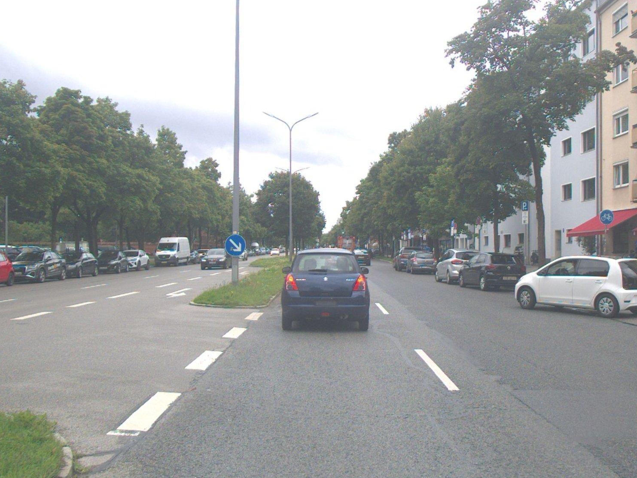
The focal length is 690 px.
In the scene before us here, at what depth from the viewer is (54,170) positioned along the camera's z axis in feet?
116

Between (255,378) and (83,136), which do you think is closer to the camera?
(255,378)

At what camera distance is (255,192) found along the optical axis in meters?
73.6

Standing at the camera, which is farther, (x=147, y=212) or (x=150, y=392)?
(x=147, y=212)

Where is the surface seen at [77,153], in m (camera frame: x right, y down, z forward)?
(-14.38, -4.87, 42.14)

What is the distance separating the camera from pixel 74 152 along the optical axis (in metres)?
42.2

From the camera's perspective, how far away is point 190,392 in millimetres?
7528

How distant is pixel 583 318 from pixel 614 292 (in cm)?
107

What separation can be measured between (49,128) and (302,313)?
3430cm

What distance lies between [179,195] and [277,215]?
10238 mm

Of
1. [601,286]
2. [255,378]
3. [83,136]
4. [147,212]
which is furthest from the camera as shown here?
[147,212]

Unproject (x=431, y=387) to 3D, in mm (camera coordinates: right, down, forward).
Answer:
(1282, 1598, 7812)

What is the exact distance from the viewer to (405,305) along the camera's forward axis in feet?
61.7

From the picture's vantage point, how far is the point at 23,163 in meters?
34.3

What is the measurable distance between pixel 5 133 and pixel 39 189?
125 inches

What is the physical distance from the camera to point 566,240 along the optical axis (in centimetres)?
4613

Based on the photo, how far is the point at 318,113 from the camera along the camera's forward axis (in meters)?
49.4

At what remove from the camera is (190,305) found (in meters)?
17.7

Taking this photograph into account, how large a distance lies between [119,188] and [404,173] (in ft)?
71.6

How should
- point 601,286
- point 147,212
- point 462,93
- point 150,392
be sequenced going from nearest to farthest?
point 150,392, point 601,286, point 462,93, point 147,212

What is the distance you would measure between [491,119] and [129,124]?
32215 mm

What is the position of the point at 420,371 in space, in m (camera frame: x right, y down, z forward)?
(1.30, 1.60, 8.74)
